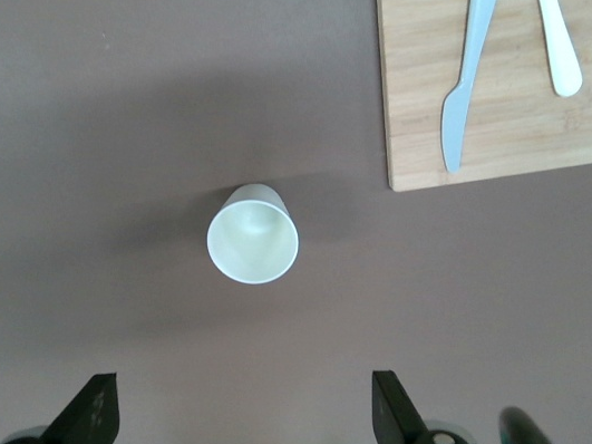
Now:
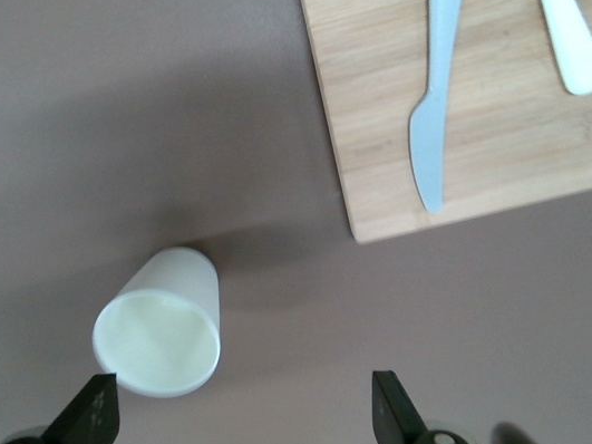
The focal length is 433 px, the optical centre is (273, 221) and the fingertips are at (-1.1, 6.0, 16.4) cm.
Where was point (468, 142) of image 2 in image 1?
[483, 123]
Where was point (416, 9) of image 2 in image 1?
[458, 23]
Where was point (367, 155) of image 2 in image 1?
[410, 125]
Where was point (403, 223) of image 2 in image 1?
[429, 179]
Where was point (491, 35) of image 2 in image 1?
[507, 47]
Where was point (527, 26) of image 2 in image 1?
[533, 43]
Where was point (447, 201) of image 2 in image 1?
[463, 165]
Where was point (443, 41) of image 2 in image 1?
[474, 48]
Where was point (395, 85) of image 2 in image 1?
[436, 76]
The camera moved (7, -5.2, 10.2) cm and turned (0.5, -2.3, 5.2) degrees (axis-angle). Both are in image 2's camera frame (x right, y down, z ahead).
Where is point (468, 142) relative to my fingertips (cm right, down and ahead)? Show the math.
Same point in image 1: (483, 123)
Lens distortion: small
Corrected for the turn = (483, 123) rotated by (-0.5, 2.3, -5.2) degrees = (495, 105)
Parallax in y = 105 - 142 = -37 px
Pixels from centre = 105 - 221 = -116 px
Depth = (focal length × move down - pixels from centre × move ahead) / parallax = (433 × (-5.2) - (-116) × 10.2) / (-37) = (-2251.6 - (-1183.2)) / (-37) = -1068.4 / (-37) = 28.9 cm
Right of the camera ≈ 13.2 cm
Down from the camera ≈ -5.3 cm
Offset = (right, down, depth) - fingertips = (13.2, -5.3, 28.9) - (-1.1, 6.0, 16.4) = (14.3, -11.3, 12.5) cm
Between the fingers? no
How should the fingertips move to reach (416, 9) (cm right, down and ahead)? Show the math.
Same point in image 1: (458, 23)
Lens distortion: small
Corrected for the turn = (458, 23) rotated by (-0.5, 2.3, -5.2) degrees = (459, 7)
Parallax in x = 459 - 416 = 43 px
Pixels from centre = 459 - 273 = 186 px
Depth = (focal length × move right - pixels from centre × move ahead) / parallax = (433 × 7 - 186 × 10.2) / 43 = (3031 - 1897.2) / 43 = 1133.8 / 43 = 26.4 cm
Right of the camera ≈ 8.8 cm
Down from the camera ≈ -13.0 cm
Offset = (right, down, depth) - fingertips = (8.8, -13.0, 26.4) - (-1.1, 6.0, 16.4) = (9.9, -19.0, 10.0) cm
Between the fingers? no
